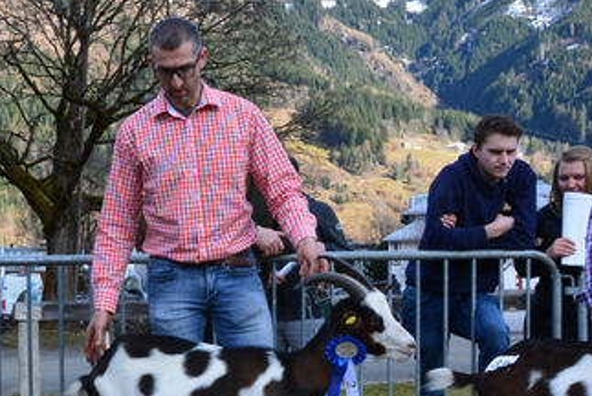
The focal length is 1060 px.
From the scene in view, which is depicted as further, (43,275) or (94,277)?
(43,275)

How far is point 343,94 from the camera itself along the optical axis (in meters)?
25.3

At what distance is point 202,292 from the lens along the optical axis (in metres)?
4.75

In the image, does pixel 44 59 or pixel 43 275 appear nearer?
pixel 43 275

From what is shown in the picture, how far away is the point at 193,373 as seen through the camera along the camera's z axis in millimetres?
4393

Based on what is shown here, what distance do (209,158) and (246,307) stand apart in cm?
69

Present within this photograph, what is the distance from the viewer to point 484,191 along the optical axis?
6382mm

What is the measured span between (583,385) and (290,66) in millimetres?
20617

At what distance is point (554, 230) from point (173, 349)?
3488mm

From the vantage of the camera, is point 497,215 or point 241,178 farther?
point 497,215

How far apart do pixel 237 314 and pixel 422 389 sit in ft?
5.91

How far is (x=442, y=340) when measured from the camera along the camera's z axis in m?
6.26

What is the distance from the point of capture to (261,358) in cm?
448

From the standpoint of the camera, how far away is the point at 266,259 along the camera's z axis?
5.15 metres

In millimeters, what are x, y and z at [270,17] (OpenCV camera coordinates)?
(-592, -3899, 23725)

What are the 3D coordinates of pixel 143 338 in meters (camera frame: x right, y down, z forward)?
(-0.65, 0.60, 4.51)

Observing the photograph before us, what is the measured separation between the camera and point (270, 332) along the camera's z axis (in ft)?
16.0

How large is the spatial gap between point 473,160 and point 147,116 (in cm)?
238

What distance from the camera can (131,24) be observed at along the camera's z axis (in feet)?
77.4

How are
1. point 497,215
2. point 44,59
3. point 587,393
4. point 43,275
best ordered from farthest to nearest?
point 44,59 → point 43,275 → point 497,215 → point 587,393

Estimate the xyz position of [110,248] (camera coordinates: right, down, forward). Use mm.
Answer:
(-850, 229, 4842)

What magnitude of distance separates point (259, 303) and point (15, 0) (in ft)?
67.8

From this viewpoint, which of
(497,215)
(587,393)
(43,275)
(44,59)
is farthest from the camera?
(44,59)
